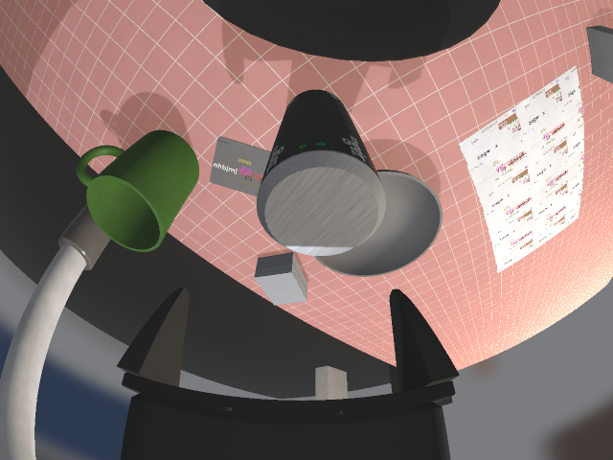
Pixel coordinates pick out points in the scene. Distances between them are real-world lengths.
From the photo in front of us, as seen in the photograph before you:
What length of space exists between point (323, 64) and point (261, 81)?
0.05m

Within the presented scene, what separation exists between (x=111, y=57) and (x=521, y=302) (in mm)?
880

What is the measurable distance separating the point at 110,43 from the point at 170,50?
0.07m

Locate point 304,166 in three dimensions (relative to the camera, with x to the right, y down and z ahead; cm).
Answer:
(-0.1, -2.2, 8.1)

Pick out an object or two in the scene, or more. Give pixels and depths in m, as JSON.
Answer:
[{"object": "card", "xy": [238, 166], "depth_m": 0.225}, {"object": "bowl", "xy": [397, 229], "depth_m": 0.272}, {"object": "can", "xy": [319, 180], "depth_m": 0.084}, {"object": "mug", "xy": [151, 176], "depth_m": 0.157}, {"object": "block", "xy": [282, 279], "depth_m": 0.294}]

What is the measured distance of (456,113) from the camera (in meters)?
0.18

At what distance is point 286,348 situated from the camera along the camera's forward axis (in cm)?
229.5

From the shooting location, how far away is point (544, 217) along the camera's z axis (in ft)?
0.84

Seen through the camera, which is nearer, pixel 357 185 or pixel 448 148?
pixel 357 185

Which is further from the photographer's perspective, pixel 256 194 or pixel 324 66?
pixel 256 194

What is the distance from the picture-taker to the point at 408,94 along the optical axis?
17.4 centimetres

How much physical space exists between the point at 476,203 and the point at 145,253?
1.67 meters

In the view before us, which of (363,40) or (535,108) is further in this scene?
(535,108)

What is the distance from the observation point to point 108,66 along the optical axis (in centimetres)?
14.2

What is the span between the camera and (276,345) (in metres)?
2.25

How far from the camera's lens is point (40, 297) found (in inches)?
7.99

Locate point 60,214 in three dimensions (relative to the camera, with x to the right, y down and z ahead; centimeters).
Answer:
(-175.3, -11.3, 111.2)

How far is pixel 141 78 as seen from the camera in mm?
157
